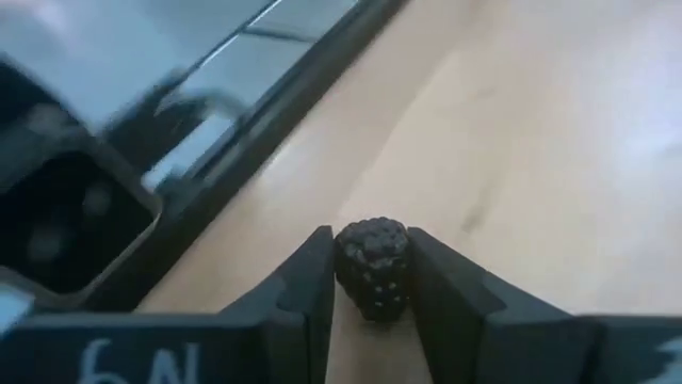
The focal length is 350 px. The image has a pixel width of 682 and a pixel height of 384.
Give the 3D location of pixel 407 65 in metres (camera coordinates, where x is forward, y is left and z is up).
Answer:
(0.196, -0.038, 0.071)

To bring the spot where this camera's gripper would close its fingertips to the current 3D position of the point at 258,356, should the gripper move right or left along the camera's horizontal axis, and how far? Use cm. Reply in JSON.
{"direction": "left", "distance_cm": 2.0}

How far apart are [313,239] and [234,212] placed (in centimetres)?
7.6

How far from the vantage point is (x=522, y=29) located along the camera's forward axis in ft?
0.631

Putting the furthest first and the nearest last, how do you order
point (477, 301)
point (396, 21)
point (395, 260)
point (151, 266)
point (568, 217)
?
point (396, 21) → point (151, 266) → point (568, 217) → point (395, 260) → point (477, 301)

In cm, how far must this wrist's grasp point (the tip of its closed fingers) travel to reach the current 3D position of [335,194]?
4.5

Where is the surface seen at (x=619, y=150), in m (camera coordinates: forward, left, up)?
(0.130, -0.107, 0.015)

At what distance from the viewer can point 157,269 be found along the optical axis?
0.142 metres

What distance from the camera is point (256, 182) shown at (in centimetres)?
16.5

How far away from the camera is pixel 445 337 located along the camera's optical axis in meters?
0.074

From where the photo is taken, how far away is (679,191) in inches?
4.54

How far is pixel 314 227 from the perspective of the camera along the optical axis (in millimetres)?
140

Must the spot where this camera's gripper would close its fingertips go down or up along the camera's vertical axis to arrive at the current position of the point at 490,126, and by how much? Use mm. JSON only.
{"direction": "up", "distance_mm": 47}

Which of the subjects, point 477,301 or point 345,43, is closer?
point 477,301

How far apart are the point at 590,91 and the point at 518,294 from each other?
0.136 metres

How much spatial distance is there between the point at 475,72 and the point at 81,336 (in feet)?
0.621

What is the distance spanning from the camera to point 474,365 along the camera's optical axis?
0.200ft

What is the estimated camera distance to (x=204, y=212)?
156mm

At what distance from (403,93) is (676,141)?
4.40 inches

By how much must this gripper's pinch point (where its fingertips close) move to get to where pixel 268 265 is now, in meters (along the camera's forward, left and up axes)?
(0.025, 0.039, -0.011)

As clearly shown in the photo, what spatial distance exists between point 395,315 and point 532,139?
9.8cm

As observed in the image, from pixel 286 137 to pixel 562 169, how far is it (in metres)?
0.127

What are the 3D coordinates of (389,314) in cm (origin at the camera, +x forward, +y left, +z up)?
(9.5, -1.4, -3.4)

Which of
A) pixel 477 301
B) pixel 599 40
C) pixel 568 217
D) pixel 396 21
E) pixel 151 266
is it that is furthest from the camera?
pixel 396 21

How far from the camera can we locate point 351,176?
153mm

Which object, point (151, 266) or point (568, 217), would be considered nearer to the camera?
point (568, 217)

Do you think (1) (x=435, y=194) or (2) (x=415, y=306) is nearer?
(2) (x=415, y=306)
